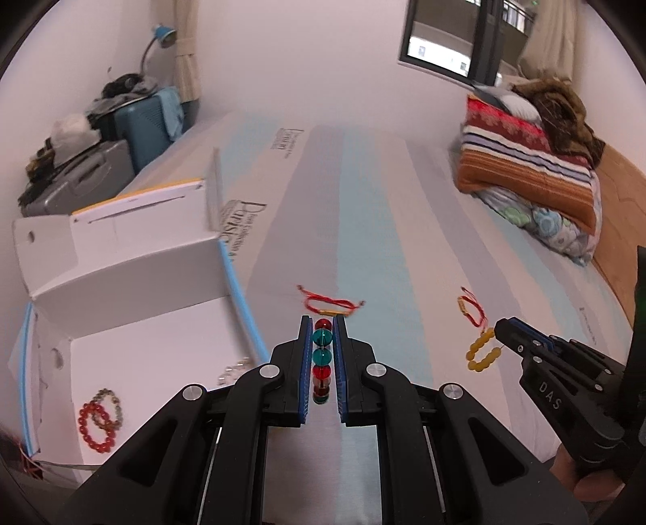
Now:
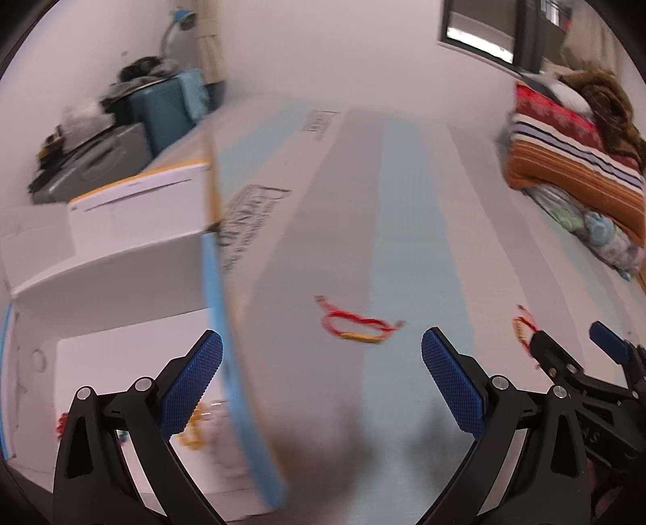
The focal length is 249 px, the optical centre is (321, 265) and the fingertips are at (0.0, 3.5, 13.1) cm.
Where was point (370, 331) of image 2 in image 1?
[340, 309]
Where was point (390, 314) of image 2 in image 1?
[354, 296]
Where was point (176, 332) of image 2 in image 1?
[184, 324]
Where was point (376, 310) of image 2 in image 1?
[343, 293]
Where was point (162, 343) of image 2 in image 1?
[171, 335]
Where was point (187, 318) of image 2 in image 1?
[190, 312]
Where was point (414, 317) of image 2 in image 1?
[373, 297]
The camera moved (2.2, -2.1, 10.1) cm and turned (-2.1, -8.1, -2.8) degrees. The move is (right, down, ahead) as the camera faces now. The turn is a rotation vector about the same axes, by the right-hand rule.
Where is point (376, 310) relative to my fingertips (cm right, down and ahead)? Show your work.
Same point in image 1: (343, 293)
Lens distortion: small
Corrected for the turn = (343, 293) rotated by (2.1, 8.1, 2.8) degrees = (378, 286)
Parallax in y = 286 - 310 = -24 px
Pixels from centre = 286 - 265 = 21 px
Depth = (focal length · move down - pixels from centre · move ahead) / parallax = (249 · (-2.1) - 21 · 10.1) / (-24) = (-522.9 - 212.1) / (-24) = -735 / (-24) = 30.6 cm
Right of the camera ≈ 7.0 cm
Down from the camera ≈ 5.7 cm
From the fingertips = (right, down, depth) - fingertips = (7.0, 5.7, 30.6) - (0.0, 3.5, 13.1) = (7.0, 2.2, 17.5) cm
Is that point where the fingertips would close? no
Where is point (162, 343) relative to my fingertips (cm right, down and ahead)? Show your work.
Same point in image 1: (171, 335)
Lens distortion: too large to triangulate
Depth ≈ 25.1 cm
Right of the camera ≈ -19.8 cm
Down from the camera ≈ 9.7 cm
From the fingertips = (right, down, depth) - fingertips = (-19.8, 9.7, 25.1) - (0.0, 3.5, 13.1) = (-19.8, 6.2, 12.0) cm
Is that point where the fingertips would close? no
